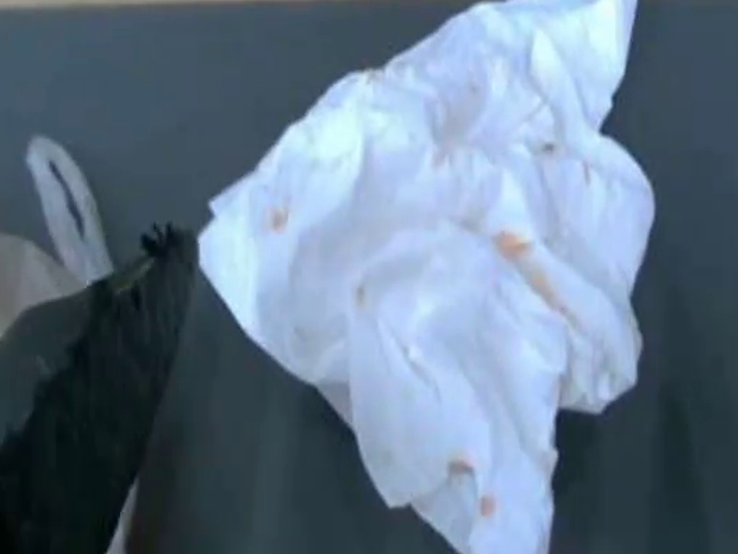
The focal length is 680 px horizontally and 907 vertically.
<question>What's the depth of the spot at 53,79 in this frame?
(A) 63.0 centimeters (B) 34.7 centimeters (C) 19.1 centimeters</question>
<answer>(C)</answer>
<question>Camera-to-spot at 162,493 range?
(A) 14.2 centimeters (B) 5.5 centimeters (C) 8.8 centimeters</question>
<answer>(A)</answer>
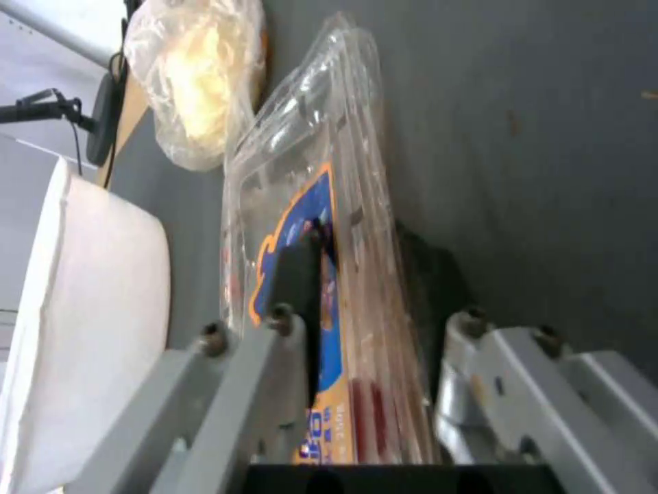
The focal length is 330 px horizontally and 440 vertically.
<question>What's the depth of the spot at 426,55 in this frame?
(A) 27.7 centimeters (B) 14.8 centimeters</question>
<answer>(B)</answer>
<question>Camera-to-spot at 360,22 range?
(A) 10.7 centimeters (B) 17.8 centimeters (C) 29.7 centimeters (D) 49.5 centimeters</question>
<answer>(B)</answer>
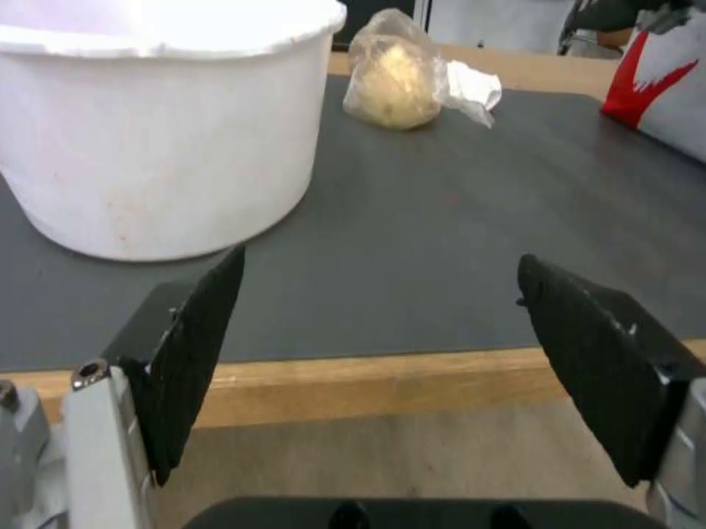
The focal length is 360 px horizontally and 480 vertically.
<question>What's the depth of the spot at 388,23 in this frame?
(A) 78.6 centimeters (B) 53.1 centimeters (C) 35.9 centimeters</question>
<answer>(C)</answer>
<question>Camera-to-spot at 396,349 range?
(A) 17.4 centimeters (B) 3.3 centimeters (C) 5.8 centimeters (D) 10.0 centimeters</question>
<answer>(A)</answer>
